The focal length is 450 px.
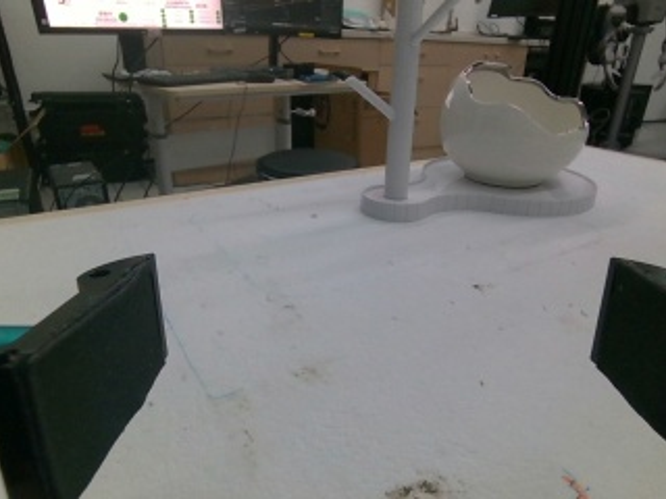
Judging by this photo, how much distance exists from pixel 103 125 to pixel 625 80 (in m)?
3.331

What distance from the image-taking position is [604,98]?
3.309 meters

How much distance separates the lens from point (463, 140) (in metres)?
0.411

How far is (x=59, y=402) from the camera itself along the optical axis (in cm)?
5.7

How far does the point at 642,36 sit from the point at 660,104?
169.6cm

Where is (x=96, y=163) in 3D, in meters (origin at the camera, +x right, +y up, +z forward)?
(-1.203, 0.440, 2.293)

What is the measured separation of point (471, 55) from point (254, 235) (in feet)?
10.288

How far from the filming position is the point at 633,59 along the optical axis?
119.36 inches

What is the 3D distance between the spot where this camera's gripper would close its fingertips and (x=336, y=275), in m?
0.173

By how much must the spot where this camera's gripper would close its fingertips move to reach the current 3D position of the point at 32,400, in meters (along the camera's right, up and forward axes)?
(-0.045, -0.010, -0.061)

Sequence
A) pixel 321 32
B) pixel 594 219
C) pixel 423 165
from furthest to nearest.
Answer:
pixel 321 32, pixel 423 165, pixel 594 219

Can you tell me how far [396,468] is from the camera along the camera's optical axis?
156mm

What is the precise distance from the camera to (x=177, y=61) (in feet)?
7.212

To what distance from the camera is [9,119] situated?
2504mm

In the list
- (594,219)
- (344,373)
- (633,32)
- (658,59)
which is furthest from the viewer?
(658,59)

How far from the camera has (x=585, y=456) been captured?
0.163 metres

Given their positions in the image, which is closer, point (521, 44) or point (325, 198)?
point (325, 198)

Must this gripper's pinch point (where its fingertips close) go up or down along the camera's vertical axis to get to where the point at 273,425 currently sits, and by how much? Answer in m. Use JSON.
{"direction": "down", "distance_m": 0.060}

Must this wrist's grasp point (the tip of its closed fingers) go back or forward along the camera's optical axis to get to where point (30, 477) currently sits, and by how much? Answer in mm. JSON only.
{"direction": "back", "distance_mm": 60}

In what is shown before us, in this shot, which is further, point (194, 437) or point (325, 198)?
point (325, 198)

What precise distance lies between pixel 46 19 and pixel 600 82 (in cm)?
345.6

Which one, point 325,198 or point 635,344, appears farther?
point 325,198

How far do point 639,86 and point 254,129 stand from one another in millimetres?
3060

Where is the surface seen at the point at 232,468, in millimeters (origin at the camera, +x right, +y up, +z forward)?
(-35, -75, 155)

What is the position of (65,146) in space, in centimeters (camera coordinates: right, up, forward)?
(-133.9, 51.6, 225.1)

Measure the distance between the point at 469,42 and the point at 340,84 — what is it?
180.8 cm

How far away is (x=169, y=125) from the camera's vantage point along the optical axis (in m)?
1.825
